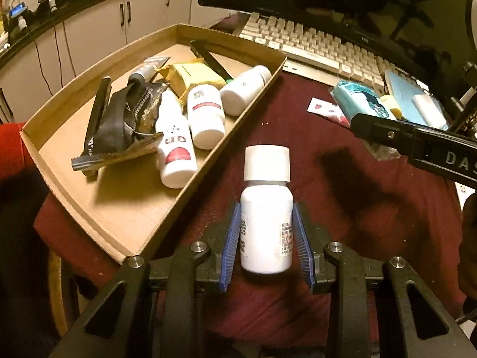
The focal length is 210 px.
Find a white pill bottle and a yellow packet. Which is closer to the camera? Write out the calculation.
White pill bottle: at (267, 198), depth ≈ 10.8 cm
Yellow packet: at (182, 77), depth ≈ 19.1 cm
Depths: 10.8 < 19.1
Closer to the camera: white pill bottle
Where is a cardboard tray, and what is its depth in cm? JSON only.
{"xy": [127, 210], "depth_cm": 13.1}
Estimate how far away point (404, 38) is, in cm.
32.7
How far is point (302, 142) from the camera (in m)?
0.224
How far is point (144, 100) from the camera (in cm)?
17.0
